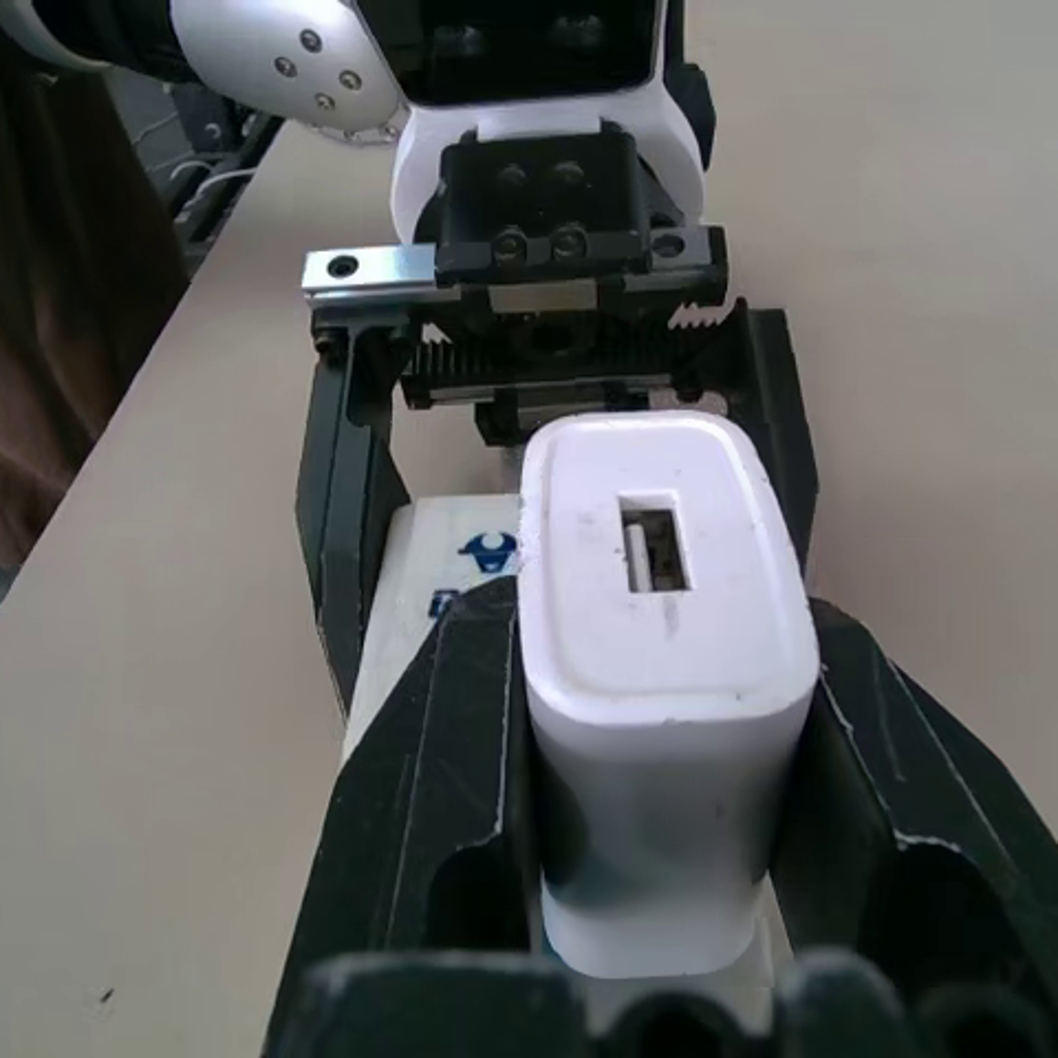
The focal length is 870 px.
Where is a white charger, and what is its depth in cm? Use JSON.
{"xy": [671, 655], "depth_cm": 6.9}
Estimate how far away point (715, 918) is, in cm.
8.1
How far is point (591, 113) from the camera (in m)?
0.16
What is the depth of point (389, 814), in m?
0.06
